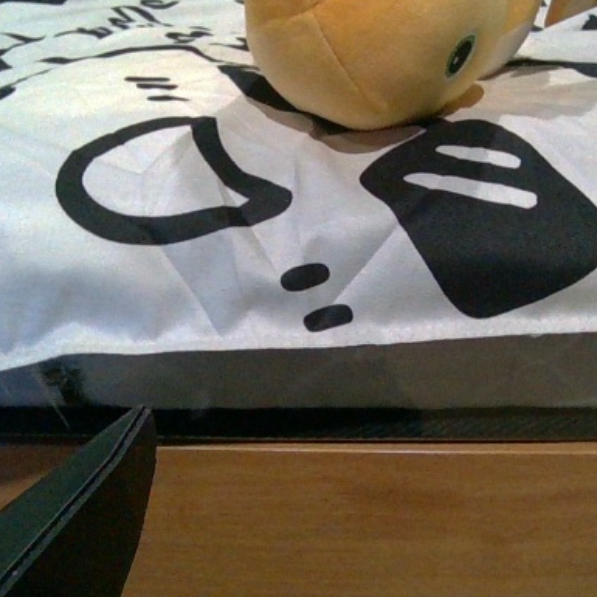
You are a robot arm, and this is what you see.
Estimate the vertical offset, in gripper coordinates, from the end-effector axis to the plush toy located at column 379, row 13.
4.8 cm up

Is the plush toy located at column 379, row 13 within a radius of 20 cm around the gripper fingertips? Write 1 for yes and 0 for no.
1

